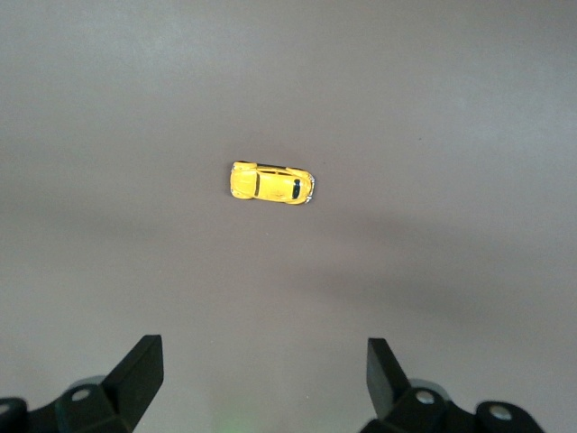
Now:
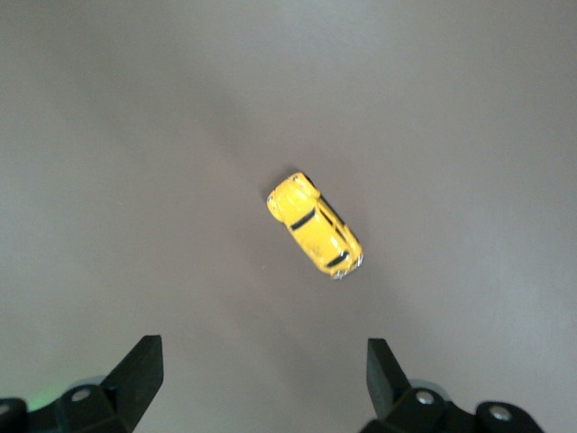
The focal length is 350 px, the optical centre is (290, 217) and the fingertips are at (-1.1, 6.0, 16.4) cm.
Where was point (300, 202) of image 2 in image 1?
[248, 177]
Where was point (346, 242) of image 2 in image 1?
[292, 175]
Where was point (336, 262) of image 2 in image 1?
[297, 190]
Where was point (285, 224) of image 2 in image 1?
[251, 197]
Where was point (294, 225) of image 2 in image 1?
[256, 192]
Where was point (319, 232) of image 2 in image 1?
[270, 182]
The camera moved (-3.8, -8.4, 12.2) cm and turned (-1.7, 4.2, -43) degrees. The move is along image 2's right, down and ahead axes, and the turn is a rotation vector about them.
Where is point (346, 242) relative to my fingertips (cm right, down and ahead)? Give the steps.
In image 1: (292, 175)
Lens distortion: small
Corrected for the turn = (292, 175) rotated by (1.7, -4.2, 43) degrees = (301, 169)
Disparity in y = 169 - 242 = -73 px
Pixels from centre = 169 - 217 = -48 px
Depth = (focal length × move down - pixels from centre × move ahead) / disparity = (350 × (-8.4) - (-48) × 12.2) / (-73) = (-2940 - (-585.6)) / (-73) = -2354.4 / (-73) = 32.3 cm
Right of the camera = (x - centre x) × depth / focal length = (346 - 290) × 32.3 / 350 = 5.2 cm
Down from the camera = (y - centre y) × depth / focal length = (242 - 217) × 32.3 / 350 = 2.3 cm
From the fingertips = (right, down, depth) - fingertips = (5.2, 2.3, 32.3) - (-1.1, 6.0, 16.4) = (6.3, -3.7, 15.9) cm
Would the fingertips close on that exact spot? no
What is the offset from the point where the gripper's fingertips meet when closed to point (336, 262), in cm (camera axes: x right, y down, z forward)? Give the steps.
In image 1: (297, 190)
Lens distortion: small
Corrected for the turn = (297, 190) rotated by (1.7, -4.2, 43) degrees = (294, 183)
Disparity in y = 183 - 262 = -79 px
Pixels from centre = 183 - 217 = -34 px
Depth = (focal length × move down - pixels from centre × move ahead) / disparity = (350 × (-8.4) - (-34) × 12.2) / (-79) = (-2940 - (-414.8)) / (-79) = -2525.2 / (-79) = 32.0 cm
Right of the camera = (x - centre x) × depth / focal length = (336 - 290) × 32.0 / 350 = 4.2 cm
Down from the camera = (y - centre y) × depth / focal length = (262 - 217) × 32.0 / 350 = 4.1 cm
From the fingertips = (right, down, depth) - fingertips = (4.2, 4.1, 32.0) - (-1.1, 6.0, 16.4) = (5.3, -1.9, 15.6) cm
Would the fingertips close on that exact spot? no
